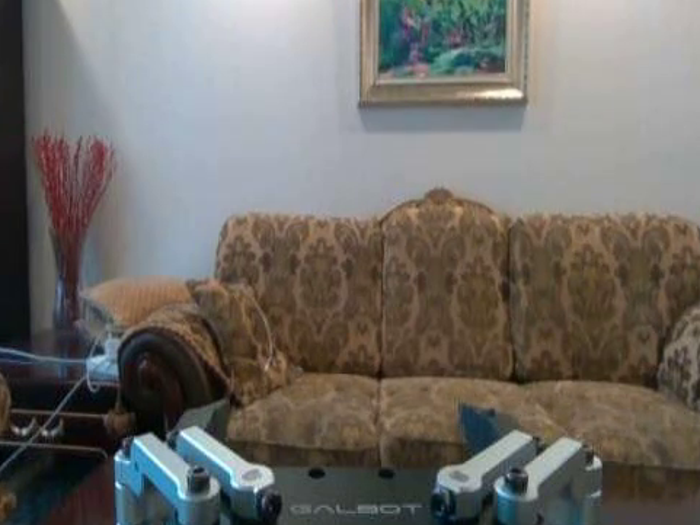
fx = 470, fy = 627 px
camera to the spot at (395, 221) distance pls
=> around 206.4 centimeters
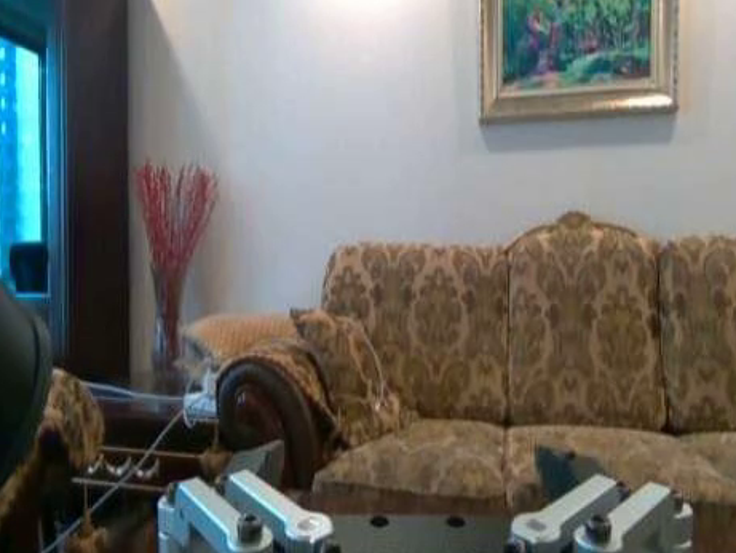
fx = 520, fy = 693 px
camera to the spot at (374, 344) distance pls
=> around 198.6 centimeters
